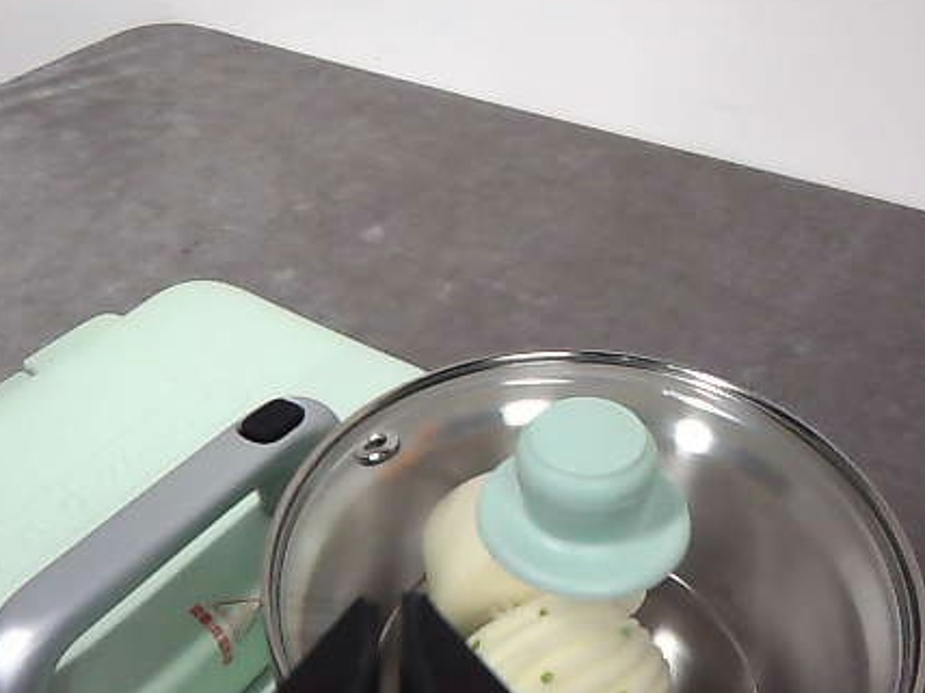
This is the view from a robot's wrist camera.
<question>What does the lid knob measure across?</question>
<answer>approximately 4.3 cm</answer>
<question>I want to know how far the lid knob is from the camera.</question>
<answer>approximately 21.5 cm</answer>
